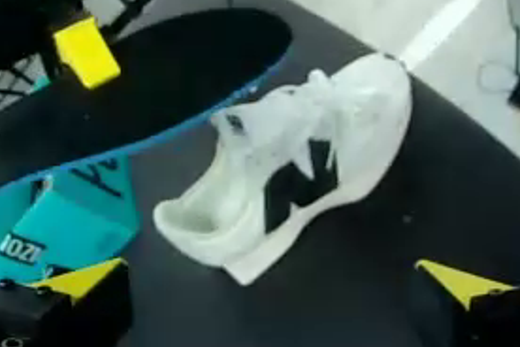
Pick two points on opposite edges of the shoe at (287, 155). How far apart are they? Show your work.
Real size ≈ 28.2 cm
Endpoints: (171, 244), (403, 69)
Size in pixels = sqrt((403 - 171)^2 + (244 - 69)^2) = 291 px
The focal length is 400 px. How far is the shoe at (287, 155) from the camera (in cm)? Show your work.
Distance = focal length * real size / size in pixels = 400 * 28.2 / 291 = 38.8 cm
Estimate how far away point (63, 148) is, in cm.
17.4
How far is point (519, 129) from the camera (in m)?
0.93
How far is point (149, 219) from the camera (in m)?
0.55
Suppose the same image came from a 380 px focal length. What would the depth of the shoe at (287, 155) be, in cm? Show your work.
Distance = focal length * real size / size in pixels = 380 * 28.2 / 291 = 36.8 cm
